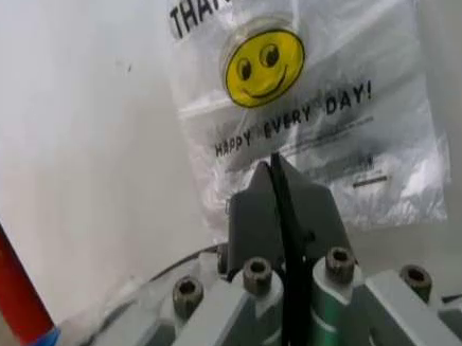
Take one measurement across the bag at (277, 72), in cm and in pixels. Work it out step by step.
True span ≈ 31.4 cm
Edges: (171, 81), (421, 61)
Apparent span = √((421 − 171)² + (81 − 61)²) = 251 px
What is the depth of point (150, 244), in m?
0.655
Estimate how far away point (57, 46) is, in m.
0.582
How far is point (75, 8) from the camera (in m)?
0.544
